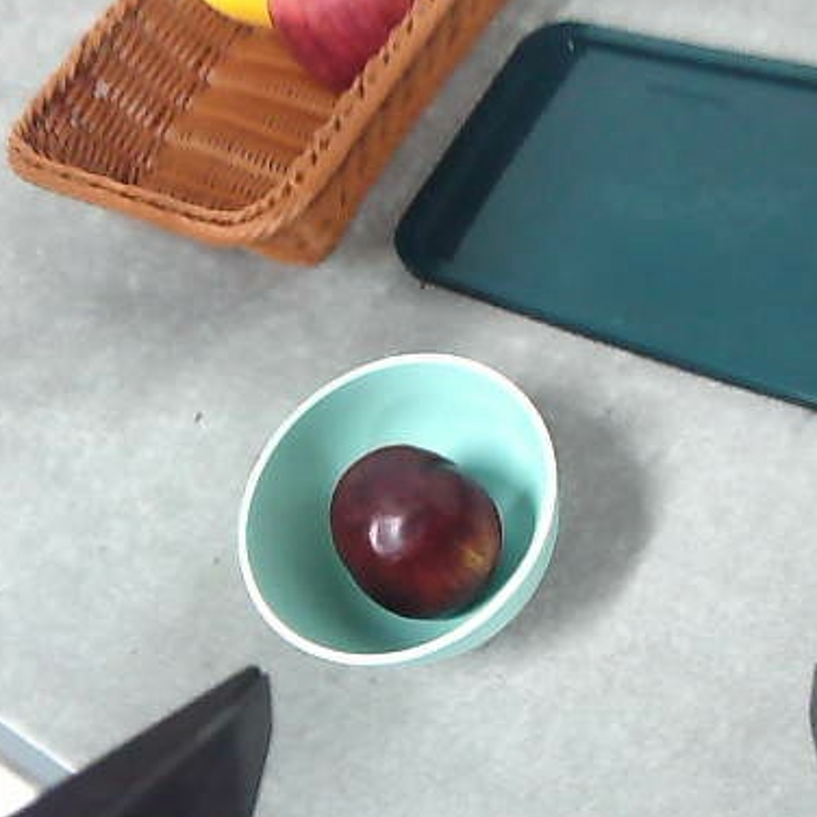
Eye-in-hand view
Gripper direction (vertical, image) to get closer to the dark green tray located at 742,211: up.
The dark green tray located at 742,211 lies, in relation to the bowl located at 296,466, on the right side of it in the image.
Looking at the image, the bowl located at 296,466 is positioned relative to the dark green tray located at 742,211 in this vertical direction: down.
